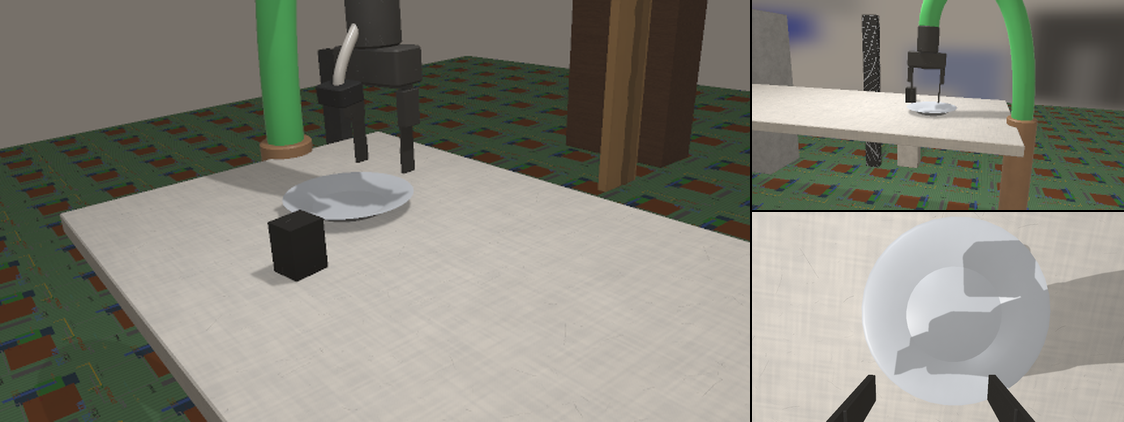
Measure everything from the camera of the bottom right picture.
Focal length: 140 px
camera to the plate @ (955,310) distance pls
140 mm
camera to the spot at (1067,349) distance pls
148 mm
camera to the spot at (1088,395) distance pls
153 mm
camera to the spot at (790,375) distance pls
150 mm
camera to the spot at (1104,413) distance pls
155 mm
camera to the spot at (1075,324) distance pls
145 mm
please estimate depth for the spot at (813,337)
146 mm
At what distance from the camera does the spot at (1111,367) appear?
150 mm
